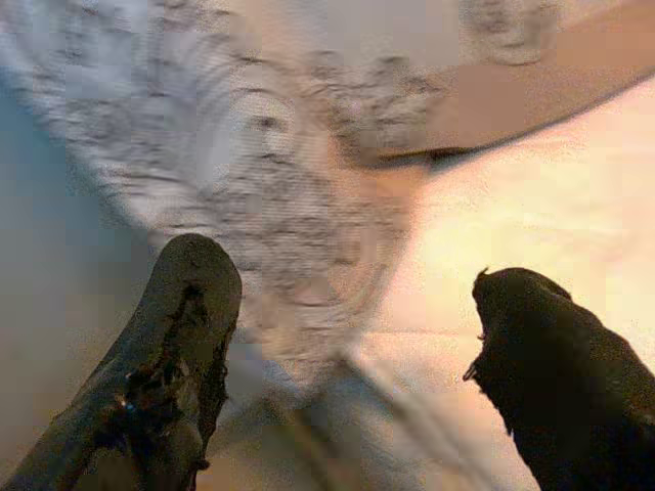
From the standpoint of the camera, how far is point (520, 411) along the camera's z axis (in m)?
0.08

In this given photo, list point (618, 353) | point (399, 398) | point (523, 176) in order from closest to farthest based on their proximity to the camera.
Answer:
point (618, 353), point (399, 398), point (523, 176)

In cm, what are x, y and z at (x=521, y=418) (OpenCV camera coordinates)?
(3.8, 3.5, 8.2)

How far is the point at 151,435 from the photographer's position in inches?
2.28

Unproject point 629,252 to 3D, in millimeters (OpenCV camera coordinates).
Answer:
(224, 8, 309)

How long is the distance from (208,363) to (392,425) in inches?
9.34

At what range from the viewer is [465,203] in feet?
1.15

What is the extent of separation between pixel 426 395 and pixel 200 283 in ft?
0.75

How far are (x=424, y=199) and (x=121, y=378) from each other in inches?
12.73

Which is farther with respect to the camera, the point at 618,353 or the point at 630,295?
the point at 630,295

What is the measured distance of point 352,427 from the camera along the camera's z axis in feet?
0.96

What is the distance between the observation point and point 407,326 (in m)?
0.29

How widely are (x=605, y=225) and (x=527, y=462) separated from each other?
0.31m

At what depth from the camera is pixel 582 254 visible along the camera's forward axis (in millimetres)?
311

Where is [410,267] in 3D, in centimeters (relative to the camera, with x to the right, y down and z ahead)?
(6.2, 1.9, 31.1)

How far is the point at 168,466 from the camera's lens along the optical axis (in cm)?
6.0

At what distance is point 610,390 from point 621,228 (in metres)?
0.32

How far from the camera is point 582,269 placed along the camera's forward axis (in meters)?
0.30

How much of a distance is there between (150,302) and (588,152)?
424 mm

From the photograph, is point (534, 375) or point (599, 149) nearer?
point (534, 375)

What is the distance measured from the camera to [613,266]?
30.2cm

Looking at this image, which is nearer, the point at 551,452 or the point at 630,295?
the point at 551,452

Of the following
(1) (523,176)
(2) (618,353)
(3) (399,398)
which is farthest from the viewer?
(1) (523,176)
